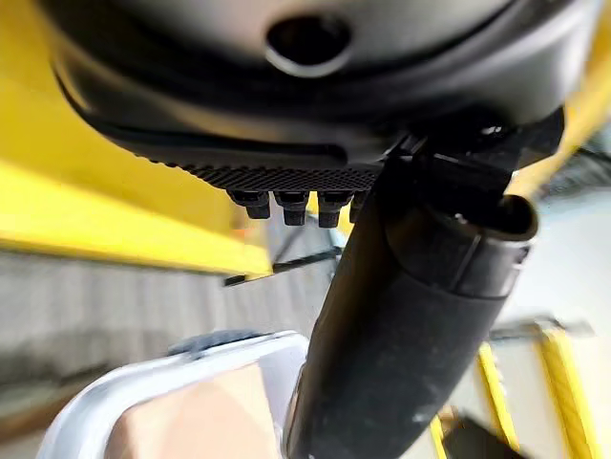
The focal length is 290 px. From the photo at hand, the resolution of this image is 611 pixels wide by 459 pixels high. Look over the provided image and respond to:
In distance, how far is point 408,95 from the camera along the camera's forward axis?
0.160ft

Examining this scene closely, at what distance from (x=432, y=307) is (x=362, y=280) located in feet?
0.054

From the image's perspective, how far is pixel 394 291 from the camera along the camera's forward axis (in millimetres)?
64

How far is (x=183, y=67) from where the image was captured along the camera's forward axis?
45 mm

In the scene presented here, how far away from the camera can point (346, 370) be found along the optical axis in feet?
0.246

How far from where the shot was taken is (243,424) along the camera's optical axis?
37.6 cm

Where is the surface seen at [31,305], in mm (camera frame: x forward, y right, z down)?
(505, -496, 111)

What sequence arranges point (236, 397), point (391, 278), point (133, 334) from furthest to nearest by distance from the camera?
point (133, 334)
point (236, 397)
point (391, 278)

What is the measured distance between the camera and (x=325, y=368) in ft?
0.261

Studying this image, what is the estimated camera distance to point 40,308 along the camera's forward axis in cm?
51.7

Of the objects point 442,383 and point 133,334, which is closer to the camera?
point 442,383

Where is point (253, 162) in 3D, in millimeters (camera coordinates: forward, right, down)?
(65, -14, -18)

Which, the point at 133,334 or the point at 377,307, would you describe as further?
the point at 133,334

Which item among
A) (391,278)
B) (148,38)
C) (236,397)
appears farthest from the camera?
(236,397)

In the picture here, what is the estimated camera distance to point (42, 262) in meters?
0.537

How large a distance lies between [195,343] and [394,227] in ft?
1.062

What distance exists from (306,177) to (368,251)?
30 millimetres

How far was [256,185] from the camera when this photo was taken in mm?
92

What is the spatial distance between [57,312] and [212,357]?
1.458 feet

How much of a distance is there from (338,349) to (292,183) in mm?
50

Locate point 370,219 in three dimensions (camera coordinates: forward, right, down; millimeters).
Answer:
(67, 13, -5)

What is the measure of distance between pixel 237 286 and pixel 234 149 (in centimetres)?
109.1

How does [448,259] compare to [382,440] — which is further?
[382,440]
